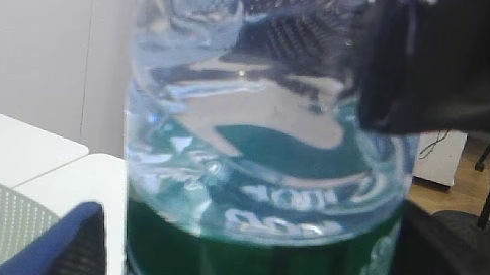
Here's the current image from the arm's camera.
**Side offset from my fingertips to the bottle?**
right 0.003 m

